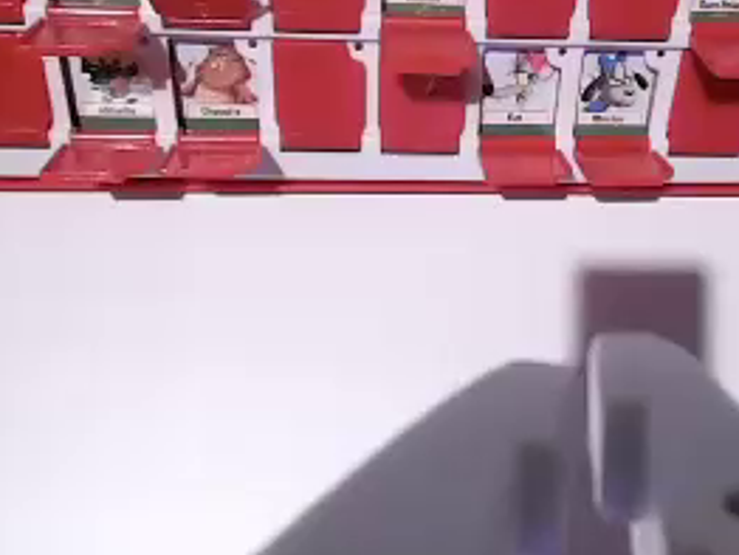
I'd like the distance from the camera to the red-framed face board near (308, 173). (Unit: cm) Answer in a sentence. The distance between the lens and the red-framed face board near (308, 173) is 31.9 cm.
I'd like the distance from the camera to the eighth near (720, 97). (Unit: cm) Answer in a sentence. The distance between the lens and the eighth near (720, 97) is 30.1 cm.
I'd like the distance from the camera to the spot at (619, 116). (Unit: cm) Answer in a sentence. The distance between the lens and the spot at (619, 116) is 31.5 cm.
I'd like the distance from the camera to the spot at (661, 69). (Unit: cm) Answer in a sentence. The distance between the lens and the spot at (661, 69) is 30.0 cm.
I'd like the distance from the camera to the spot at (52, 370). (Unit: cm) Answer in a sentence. The distance between the lens and the spot at (52, 370) is 31.8 cm.
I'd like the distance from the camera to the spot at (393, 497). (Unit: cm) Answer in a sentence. The distance between the lens and the spot at (393, 497) is 7.7 cm.
